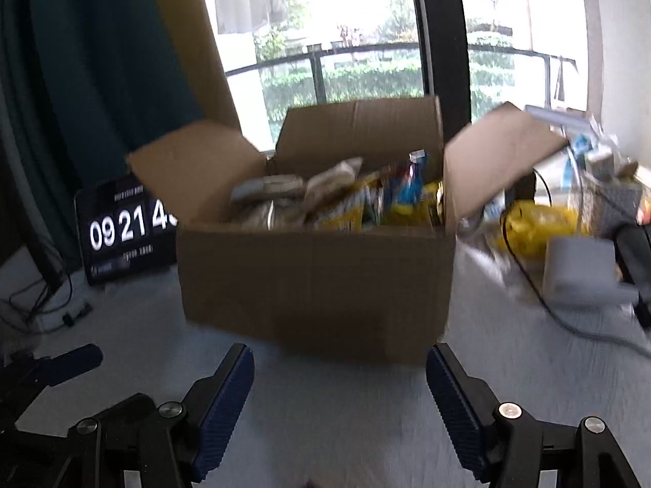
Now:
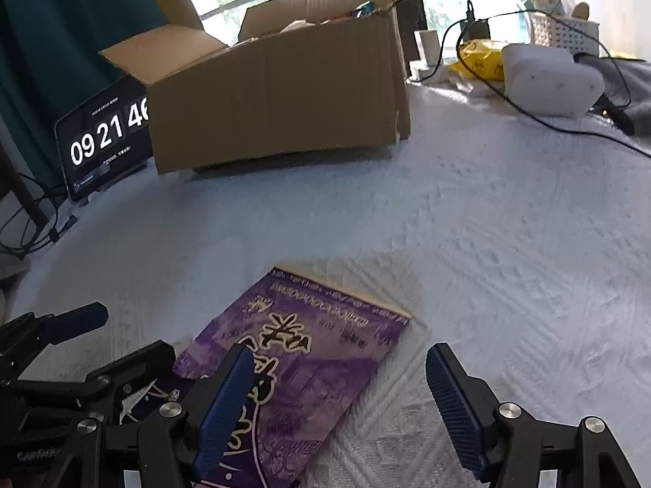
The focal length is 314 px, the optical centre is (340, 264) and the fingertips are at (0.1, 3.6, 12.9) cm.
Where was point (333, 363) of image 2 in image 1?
out of view
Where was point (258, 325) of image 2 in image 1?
out of view
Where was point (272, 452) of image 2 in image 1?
out of view
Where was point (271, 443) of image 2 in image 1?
out of view
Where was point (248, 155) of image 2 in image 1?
[283, 342]
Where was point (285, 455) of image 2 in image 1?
out of view
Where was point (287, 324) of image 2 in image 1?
out of view
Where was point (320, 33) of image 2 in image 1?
[377, 246]
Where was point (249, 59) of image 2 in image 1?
[294, 248]
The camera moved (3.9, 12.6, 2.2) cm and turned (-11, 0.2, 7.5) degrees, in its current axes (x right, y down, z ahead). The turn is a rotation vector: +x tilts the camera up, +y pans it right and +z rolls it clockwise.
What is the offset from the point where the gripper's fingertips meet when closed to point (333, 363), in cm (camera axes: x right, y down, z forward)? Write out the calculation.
In image 1: out of view, so can't triangulate
Depth: about 13.8 cm
Right of the camera = (x - centre x) * depth / focal length = (333 - 340) * 13.8 / 314 = -0.3 cm
Down from the camera = (y - centre y) * depth / focal length = (363 - 264) * 13.8 / 314 = 4.4 cm
From the fingertips = (right, down, depth) - fingertips = (-0.3, 4.4, 13.8) - (0.1, 3.6, 12.9) = (-0.4, 0.8, 0.9) cm
Would closing now pinch that exact spot? maybe
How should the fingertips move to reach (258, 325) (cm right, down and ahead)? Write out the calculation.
In image 1: out of view, so can't triangulate
Depth: about 16.1 cm
Right of the camera: about -4.4 cm
Down from the camera: about 3.3 cm
From the fingertips = (right, down, depth) - fingertips = (-4.4, 3.3, 16.1) - (0.1, 3.6, 12.9) = (-4.5, -0.3, 3.2) cm
Would closing now pinch that exact spot? no
